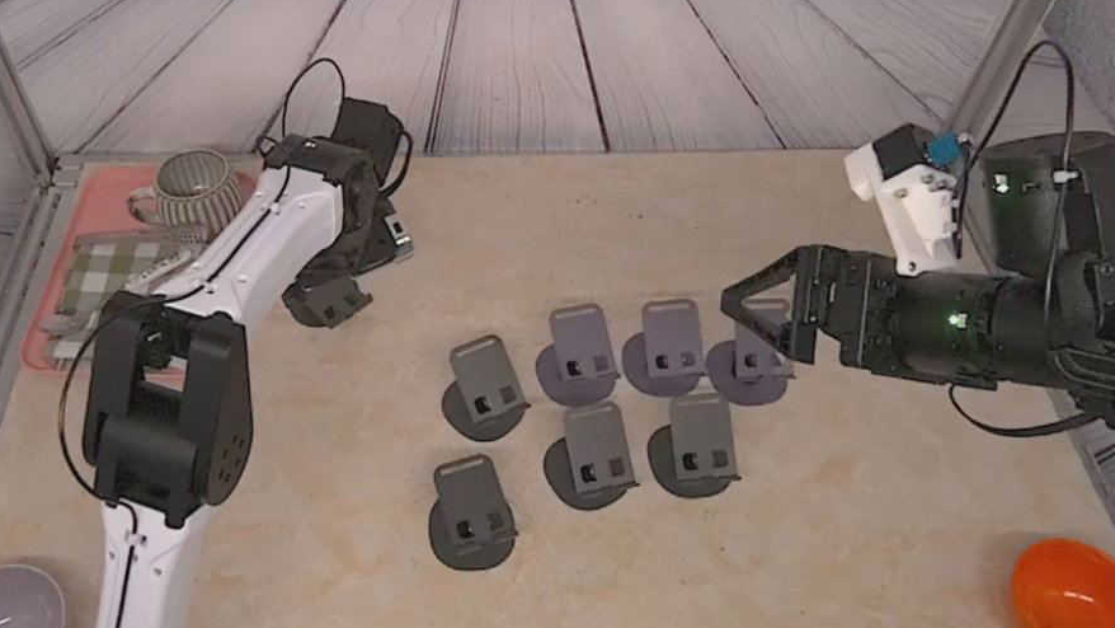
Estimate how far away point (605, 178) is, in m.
1.227
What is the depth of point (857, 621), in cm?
85.8
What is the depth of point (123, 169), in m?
1.249
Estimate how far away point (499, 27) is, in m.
1.131
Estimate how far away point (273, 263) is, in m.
0.662
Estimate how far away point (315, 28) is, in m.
1.136
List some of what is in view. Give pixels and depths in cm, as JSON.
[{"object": "striped ceramic cup", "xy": [188, 188], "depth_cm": 118.0}]
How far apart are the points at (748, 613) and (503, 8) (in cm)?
68.3
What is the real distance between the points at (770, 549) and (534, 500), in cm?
22.4
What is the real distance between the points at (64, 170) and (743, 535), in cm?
93.9
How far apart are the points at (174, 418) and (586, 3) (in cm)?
70.9
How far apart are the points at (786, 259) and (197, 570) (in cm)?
41.4
